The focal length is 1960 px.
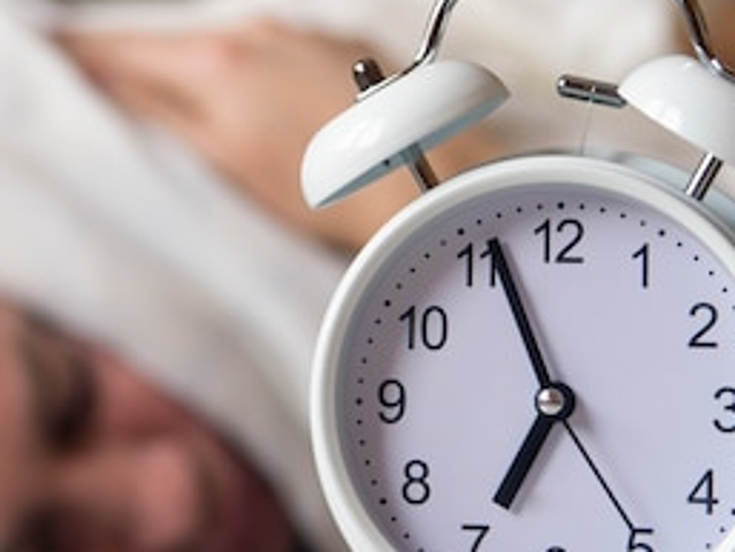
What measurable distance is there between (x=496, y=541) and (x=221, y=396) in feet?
2.49

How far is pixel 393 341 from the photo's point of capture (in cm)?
63

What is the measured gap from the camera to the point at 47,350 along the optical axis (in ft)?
4.49

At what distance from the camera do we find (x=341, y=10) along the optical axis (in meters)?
1.69

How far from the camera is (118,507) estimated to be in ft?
4.44

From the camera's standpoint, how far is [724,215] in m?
0.61

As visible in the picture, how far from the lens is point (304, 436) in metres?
1.40

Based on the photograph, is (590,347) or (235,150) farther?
(235,150)

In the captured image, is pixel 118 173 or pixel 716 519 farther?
pixel 118 173

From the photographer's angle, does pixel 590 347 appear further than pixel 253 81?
No

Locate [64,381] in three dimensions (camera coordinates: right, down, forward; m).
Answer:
(-0.21, 0.08, 1.38)

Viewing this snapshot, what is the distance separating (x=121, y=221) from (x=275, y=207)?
0.12 m

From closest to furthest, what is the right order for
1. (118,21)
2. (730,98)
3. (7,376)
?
(730,98), (7,376), (118,21)

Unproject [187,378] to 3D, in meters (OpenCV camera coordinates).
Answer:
(-0.13, 0.07, 1.36)

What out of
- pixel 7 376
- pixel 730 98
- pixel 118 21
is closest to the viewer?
pixel 730 98

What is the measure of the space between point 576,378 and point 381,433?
0.06m

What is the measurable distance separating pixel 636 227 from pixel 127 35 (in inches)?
41.0

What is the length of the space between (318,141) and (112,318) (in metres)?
0.77

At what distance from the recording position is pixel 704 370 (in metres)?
0.61

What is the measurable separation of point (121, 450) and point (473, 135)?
331 millimetres

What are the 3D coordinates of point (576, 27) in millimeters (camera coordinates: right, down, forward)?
(173, -207, 1645)

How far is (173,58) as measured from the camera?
155 centimetres

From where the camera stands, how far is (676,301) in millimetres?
617
